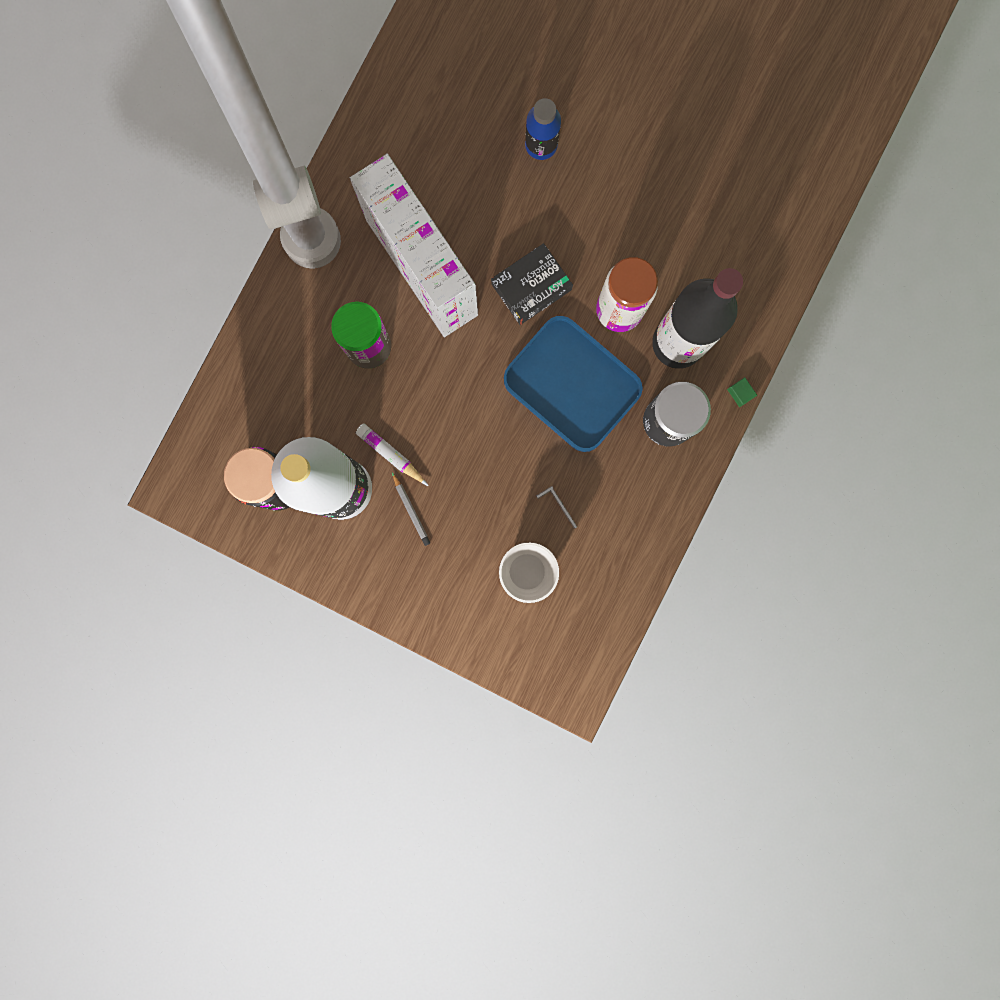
The bottle at (542, 130) is less than 3 m from camera, true? Return a boolean.
true
Measure the pencil at (411, 512) to the box at (415, 245), straight line. (in m) Round it.
roughly 0.4 m
Please determine how far apart pixel (357, 482) and the bottle at (542, 130) are. (in m) Round it.
roughly 0.5 m
what is distance between the block at (742, 392) and pixel (0, 493)
(in m) Round it.
roughly 1.5 m
If I'm looking through this camera, how far away is the block at (742, 392) in m? Round it.
roughly 1.3 m
In three-dimensional space, how far apart are pixel (336, 328) and pixel (686, 521) in m? Round it.
roughly 0.6 m
